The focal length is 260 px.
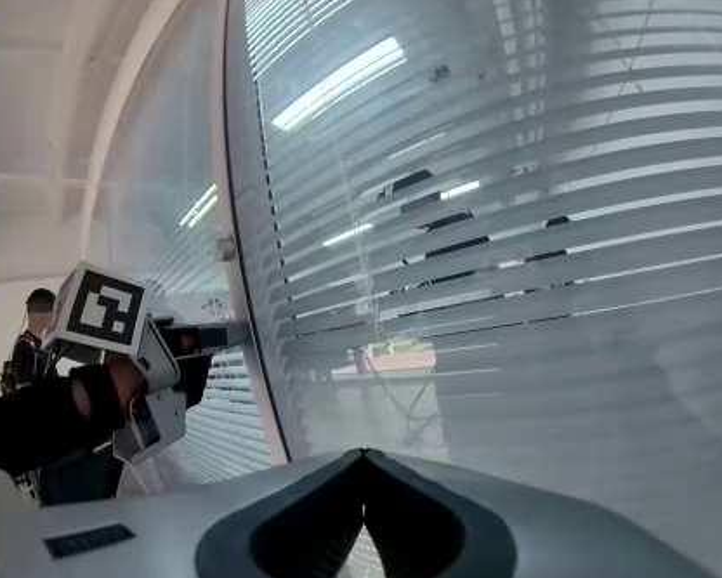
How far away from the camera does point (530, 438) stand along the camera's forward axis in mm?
162

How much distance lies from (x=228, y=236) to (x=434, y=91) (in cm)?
28.3

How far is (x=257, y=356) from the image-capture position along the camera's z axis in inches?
11.93

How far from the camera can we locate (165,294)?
514 mm

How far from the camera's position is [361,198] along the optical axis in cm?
24.2

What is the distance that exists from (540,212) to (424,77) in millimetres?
160

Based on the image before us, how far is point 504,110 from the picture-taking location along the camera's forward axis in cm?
17.2

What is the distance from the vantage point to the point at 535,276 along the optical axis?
0.544 feet

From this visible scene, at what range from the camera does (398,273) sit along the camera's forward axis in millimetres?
224

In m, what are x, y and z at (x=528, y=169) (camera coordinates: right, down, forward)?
(0.121, -0.090, 0.166)

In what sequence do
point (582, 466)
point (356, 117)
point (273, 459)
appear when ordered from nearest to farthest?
point (582, 466)
point (356, 117)
point (273, 459)

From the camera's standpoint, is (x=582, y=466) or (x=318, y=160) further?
(x=318, y=160)

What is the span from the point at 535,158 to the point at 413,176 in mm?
96

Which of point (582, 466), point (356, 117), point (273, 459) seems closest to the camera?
point (582, 466)

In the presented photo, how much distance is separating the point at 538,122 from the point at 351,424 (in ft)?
1.046

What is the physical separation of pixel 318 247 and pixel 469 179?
156 millimetres

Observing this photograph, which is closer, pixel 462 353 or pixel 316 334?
pixel 462 353

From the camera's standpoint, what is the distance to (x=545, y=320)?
0.161 m

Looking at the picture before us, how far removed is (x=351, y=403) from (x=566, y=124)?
30.7cm

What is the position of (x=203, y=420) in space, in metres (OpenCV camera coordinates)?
(-0.325, 0.263, 0.452)

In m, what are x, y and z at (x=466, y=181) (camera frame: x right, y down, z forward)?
(0.081, -0.086, 0.192)

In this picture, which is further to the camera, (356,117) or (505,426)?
(356,117)

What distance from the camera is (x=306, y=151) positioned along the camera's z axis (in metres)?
0.276
